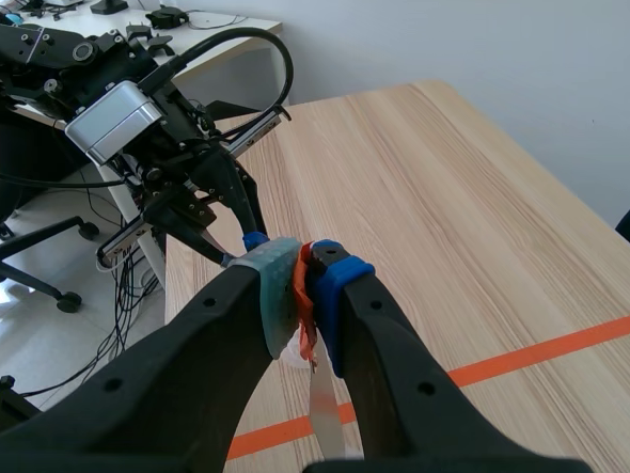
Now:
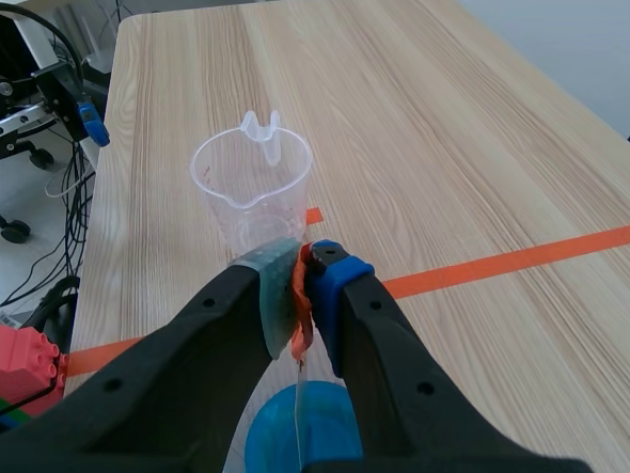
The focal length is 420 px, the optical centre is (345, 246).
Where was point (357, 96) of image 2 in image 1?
[376, 201]
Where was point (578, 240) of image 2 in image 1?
[573, 336]
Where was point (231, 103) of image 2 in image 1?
[270, 214]
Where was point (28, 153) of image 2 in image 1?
[77, 227]
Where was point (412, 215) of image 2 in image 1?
[430, 318]
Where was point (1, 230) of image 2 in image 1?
[57, 302]
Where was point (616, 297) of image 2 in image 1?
[608, 390]
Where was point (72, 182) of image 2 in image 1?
[120, 258]
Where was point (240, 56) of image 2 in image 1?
[274, 165]
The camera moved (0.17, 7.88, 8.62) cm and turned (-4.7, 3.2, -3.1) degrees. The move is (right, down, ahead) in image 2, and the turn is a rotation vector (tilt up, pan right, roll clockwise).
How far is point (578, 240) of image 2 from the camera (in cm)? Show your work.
Same point in image 1: (573, 336)
Lens distortion: small
Corrected for the turn = (573, 336) rotated by (4.7, -3.2, 3.1) degrees = (536, 310)
Disparity in y = 310 - 240 = 70 px
Pixels from centre = 310 - 246 = 64 px
Depth = (focal length × move down - pixels from centre × move ahead) / disparity = (420 × 7.88 - 64 × 8.62) / 70 = (3309.6 - 551.68) / 70 = 2757.92 / 70 = 39.4 cm
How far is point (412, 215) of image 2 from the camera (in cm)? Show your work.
Same point in image 1: (430, 318)
Lens distortion: small
Corrected for the turn = (430, 318) rotated by (4.7, -3.2, 3.1) degrees = (402, 286)
Disparity in y = 286 - 215 = 71 px
Pixels from centre = 286 - 246 = 40 px
Depth = (focal length × move down - pixels from centre × move ahead) / disparity = (420 × 7.88 - 40 × 8.62) / 71 = (3309.6 - 344.8) / 71 = 2964.8 / 71 = 41.8 cm
